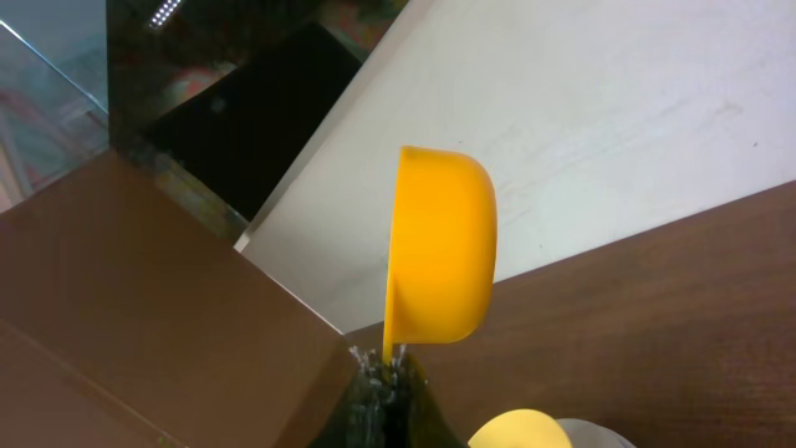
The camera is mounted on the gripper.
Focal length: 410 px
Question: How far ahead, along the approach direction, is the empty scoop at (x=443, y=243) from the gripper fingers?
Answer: ~1.9 cm

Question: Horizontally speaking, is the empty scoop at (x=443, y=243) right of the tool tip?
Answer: yes

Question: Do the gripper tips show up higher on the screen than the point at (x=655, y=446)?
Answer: yes

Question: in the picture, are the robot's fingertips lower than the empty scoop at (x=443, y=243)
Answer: yes

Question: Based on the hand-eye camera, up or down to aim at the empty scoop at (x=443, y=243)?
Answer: up

